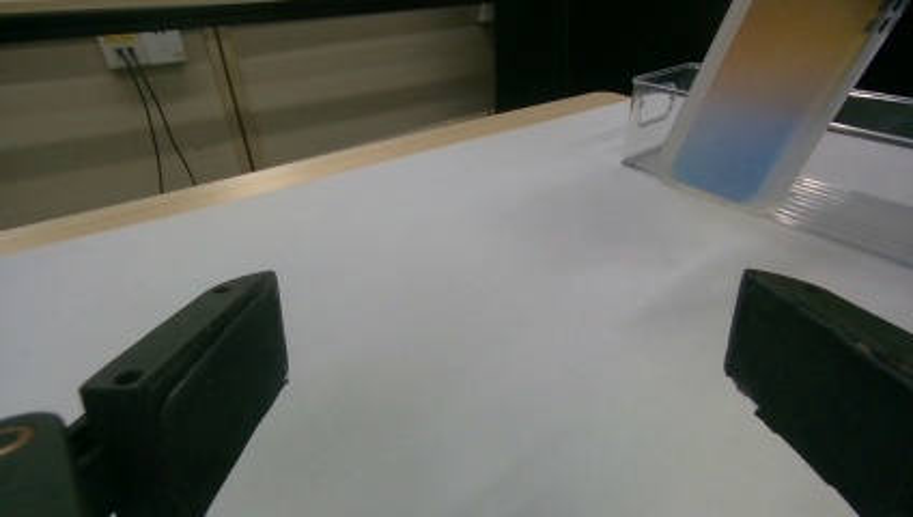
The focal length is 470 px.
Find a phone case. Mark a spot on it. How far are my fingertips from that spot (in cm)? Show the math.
Where the fingertips would meet: at (497, 289), depth: about 11.4 cm
Phone case: at (793, 48), depth: about 21.4 cm
Forward = object depth - fingertip depth = 21.4 - 11.4 = 10.0 cm
Right of the fingertips: about 14.6 cm
Down from the fingertips: about -10.5 cm
Straight-line distance = sqrt(forward^2 + right^2 + down^2) = sqrt(10.0^2 + 14.6^2 + (-10.5)^2) = 20.6 cm
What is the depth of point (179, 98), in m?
1.222
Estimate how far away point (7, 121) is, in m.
1.027
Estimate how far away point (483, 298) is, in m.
0.265
